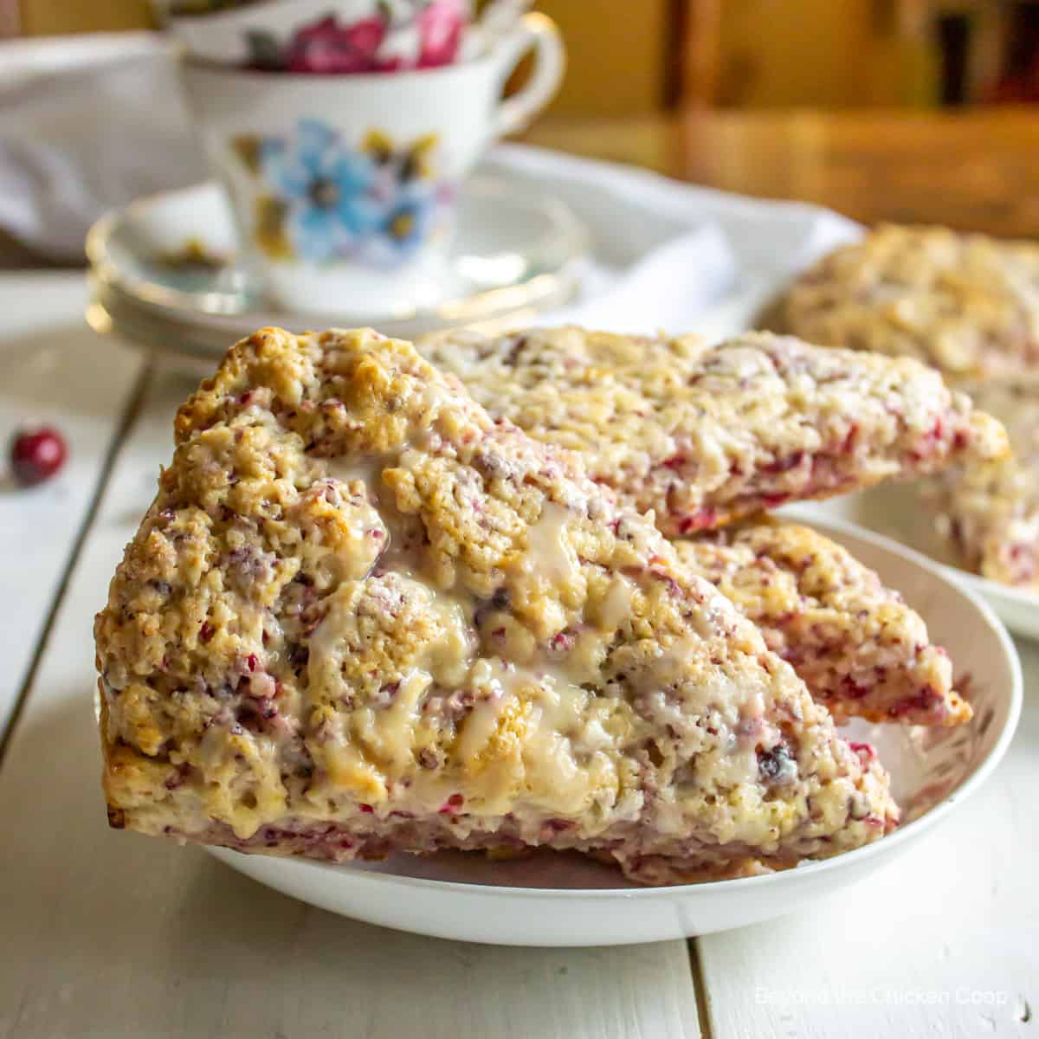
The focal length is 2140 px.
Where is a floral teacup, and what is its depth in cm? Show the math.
Pixel: (362, 167)
Edges: (237, 220), (561, 77)
Size in pixels = √((561 − 237)² + (220 − 77)²) = 354 px
Actual size ≈ 9.5 cm
Depth = focal length × actual size / size in pixels = 2140 × 9.5 / 354 = 57.4 cm
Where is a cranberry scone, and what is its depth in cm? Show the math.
Pixel: (438, 646)
Edges: (139, 534), (893, 815)
Size in pixels = √((893 − 139)² + (815 − 534)²) = 805 px
Actual size ≈ 11.9 cm
Depth = focal length × actual size / size in pixels = 2140 × 11.9 / 805 = 31.6 cm
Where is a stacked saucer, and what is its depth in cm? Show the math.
Pixel: (224, 301)
Edges: (92, 285), (582, 260)
Size in pixels = √((582 − 92)² + (285 − 260)²) = 491 px
Actual size ≈ 13.9 cm
Depth = focal length × actual size / size in pixels = 2140 × 13.9 / 491 = 60.6 cm
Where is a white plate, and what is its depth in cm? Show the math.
Pixel: (727, 902)
Edges: (279, 889), (1020, 690)
Size in pixels = √((1020 − 279)² + (889 − 690)²) = 767 px
Actual size ≈ 11.5 cm
Depth = focal length × actual size / size in pixels = 2140 × 11.5 / 767 = 32.1 cm
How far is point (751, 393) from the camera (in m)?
0.37
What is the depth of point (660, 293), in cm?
58.8
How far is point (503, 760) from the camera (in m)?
0.31
